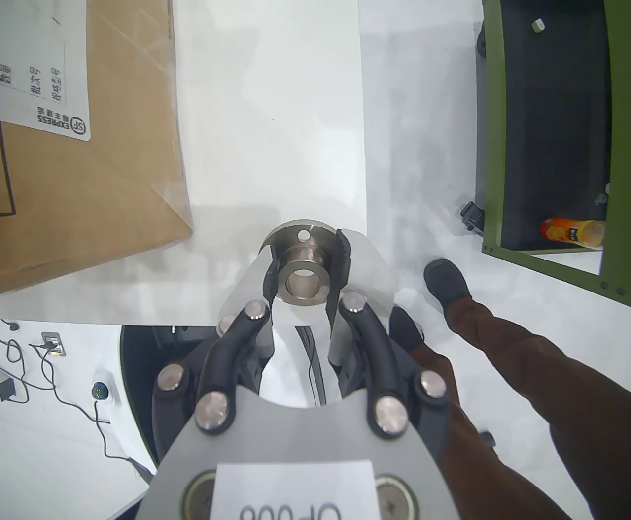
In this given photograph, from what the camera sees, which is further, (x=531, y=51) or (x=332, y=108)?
(x=531, y=51)

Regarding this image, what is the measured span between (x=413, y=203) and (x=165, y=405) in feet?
2.506

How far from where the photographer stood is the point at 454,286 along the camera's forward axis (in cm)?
70.1

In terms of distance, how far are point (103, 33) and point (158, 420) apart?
0.159 m

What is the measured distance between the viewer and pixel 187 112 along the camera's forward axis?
6.24 inches

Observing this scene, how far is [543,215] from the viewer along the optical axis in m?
0.568

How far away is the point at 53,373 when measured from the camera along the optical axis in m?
1.052

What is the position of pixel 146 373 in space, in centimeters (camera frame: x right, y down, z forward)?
(-41.7, 31.8, 61.6)

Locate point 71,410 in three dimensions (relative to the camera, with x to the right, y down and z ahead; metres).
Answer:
(-1.144, 0.781, 1.085)

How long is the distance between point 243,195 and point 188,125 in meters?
0.061

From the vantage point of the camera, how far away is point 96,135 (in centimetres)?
9.9

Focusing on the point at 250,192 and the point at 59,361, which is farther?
the point at 59,361

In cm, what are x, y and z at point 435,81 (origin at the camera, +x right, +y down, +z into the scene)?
(37.3, -48.8, 62.8)

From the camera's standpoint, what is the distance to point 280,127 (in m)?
0.152

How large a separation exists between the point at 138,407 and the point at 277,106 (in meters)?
0.771

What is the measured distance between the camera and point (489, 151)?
0.558m

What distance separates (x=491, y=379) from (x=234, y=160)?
1.104m

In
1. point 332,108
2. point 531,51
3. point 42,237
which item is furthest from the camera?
point 531,51

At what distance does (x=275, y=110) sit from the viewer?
0.150m

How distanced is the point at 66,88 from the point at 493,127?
2.483 ft

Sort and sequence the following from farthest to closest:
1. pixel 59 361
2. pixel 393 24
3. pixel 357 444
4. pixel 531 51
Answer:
pixel 59 361
pixel 393 24
pixel 531 51
pixel 357 444

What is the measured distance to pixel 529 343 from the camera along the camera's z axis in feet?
1.438

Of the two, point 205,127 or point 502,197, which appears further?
point 502,197
